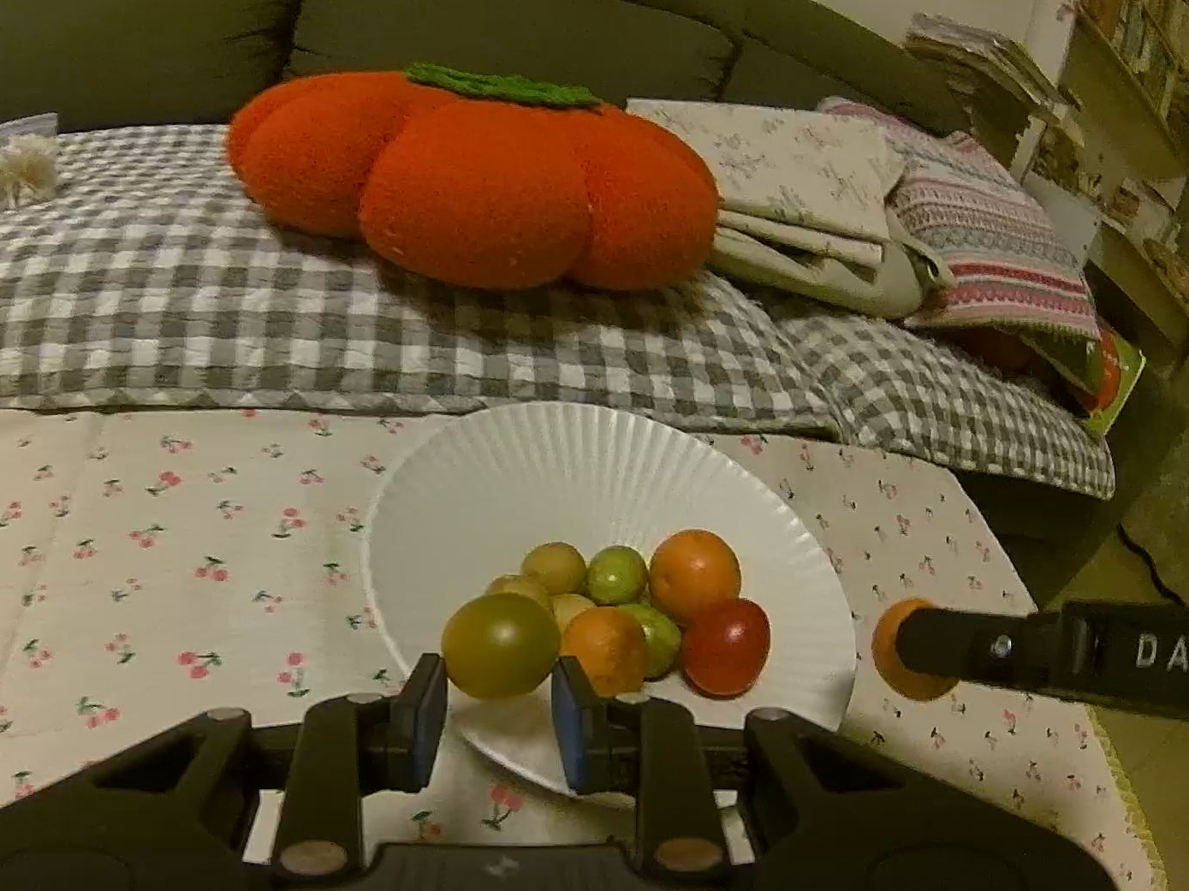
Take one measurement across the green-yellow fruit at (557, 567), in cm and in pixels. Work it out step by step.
Real size: about 2.6 cm
Edge pixels: (533, 549), (582, 585)
Size in the image = sqrt((582 - 533)^2 + (585 - 549)^2) = 61 px
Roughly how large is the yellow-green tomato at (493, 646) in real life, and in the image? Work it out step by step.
Real size: about 2.9 cm
Edge pixels: (442, 646), (559, 646)
Size in the image = 559 - 442 = 117 px
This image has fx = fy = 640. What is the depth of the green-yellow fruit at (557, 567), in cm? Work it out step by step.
Depth = focal length * real size / size in the image = 640 * 2.6 / 61 = 27.3 cm
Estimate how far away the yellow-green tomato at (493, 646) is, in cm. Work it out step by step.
Depth = focal length * real size / size in the image = 640 * 2.9 / 117 = 15.9 cm
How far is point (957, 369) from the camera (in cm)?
52.2
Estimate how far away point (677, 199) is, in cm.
35.9
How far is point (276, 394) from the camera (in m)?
0.335
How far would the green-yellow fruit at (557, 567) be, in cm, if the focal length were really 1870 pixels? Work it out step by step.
Depth = focal length * real size / size in the image = 1870 * 2.6 / 61 = 79.7 cm
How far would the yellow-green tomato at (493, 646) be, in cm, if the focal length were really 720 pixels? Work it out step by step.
Depth = focal length * real size / size in the image = 720 * 2.9 / 117 = 17.8 cm
